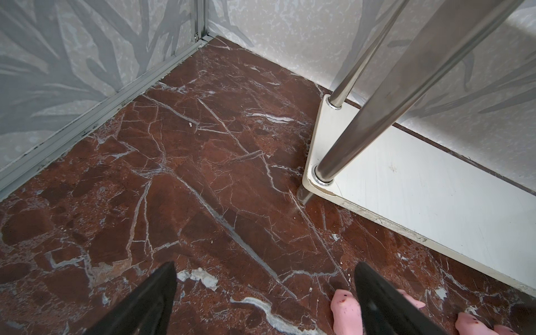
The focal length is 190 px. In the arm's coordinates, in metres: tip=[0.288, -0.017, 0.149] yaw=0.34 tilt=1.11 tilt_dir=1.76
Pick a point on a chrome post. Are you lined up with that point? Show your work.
Chrome post: pixel (464, 21)
Spot straight below the gripper: (227, 296)
Gap right in the image ≈ 0.088 m
Gap up in the image ≈ 0.109 m
Image right, in the arm's axes = (cos(yaw), sin(yaw)) = (cos(0.34), sin(0.34)) = (0.943, 0.333)
Image up, in the arm's axes = (-sin(yaw), cos(yaw)) = (-0.333, 0.943)
Move = gap right × image right + gap up × image up = 0.088 × (0.943, 0.333) + 0.109 × (-0.333, 0.943) = (0.047, 0.132) m
Target = tip + move = (0.288, -0.017) + (0.047, 0.132) = (0.335, 0.115) m
Length of the move = √(0.047² + 0.132²) = 0.140 m
Lined up (within 0.02 m)? 0.140 ≥ 0.02, so no
